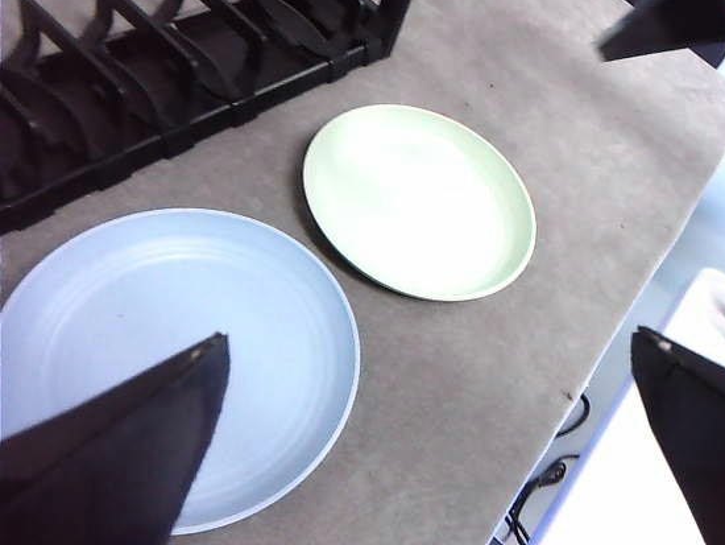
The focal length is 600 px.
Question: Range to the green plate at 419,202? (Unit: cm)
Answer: 50.9 cm.

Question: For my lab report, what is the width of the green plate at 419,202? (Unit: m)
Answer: 0.202 m.

